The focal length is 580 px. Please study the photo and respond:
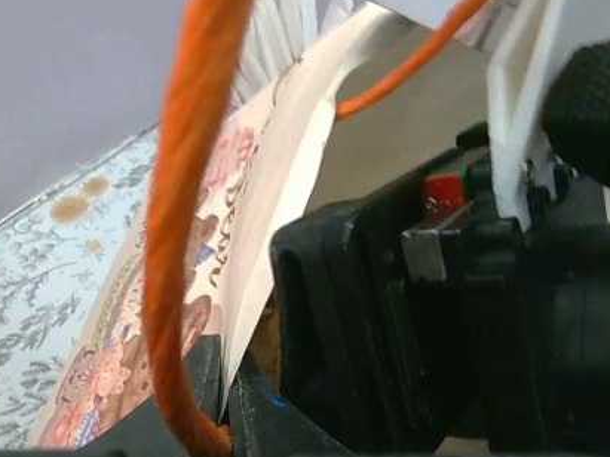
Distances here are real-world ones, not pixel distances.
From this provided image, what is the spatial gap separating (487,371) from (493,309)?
0.54 inches

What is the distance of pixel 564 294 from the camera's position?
0.359ft

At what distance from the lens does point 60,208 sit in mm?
602

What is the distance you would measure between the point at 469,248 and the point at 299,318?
0.03 m

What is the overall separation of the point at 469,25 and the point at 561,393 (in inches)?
2.66

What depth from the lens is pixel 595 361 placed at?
0.10 metres

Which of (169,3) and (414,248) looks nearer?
(414,248)

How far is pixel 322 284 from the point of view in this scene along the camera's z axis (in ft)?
0.32

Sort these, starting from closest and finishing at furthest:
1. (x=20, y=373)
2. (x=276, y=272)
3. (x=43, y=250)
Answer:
(x=276, y=272) → (x=20, y=373) → (x=43, y=250)

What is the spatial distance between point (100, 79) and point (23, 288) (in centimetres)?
25.1

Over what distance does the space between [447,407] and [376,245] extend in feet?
0.12

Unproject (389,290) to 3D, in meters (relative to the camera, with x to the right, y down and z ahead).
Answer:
(0.014, 0.010, 0.099)

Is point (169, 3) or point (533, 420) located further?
point (169, 3)

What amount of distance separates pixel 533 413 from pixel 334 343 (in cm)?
3.8

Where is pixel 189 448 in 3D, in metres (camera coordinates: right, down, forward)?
(-0.015, 0.029, 0.074)

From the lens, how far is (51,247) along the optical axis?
0.56m

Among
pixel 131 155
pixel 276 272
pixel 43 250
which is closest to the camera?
pixel 276 272

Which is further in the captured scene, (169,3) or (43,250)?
(169,3)

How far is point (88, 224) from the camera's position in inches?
23.00

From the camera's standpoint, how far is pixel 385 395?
0.327ft

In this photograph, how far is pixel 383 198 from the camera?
10.3 cm

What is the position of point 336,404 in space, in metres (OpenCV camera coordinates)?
(0.006, 0.032, 0.105)

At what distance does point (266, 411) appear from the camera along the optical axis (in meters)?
0.09
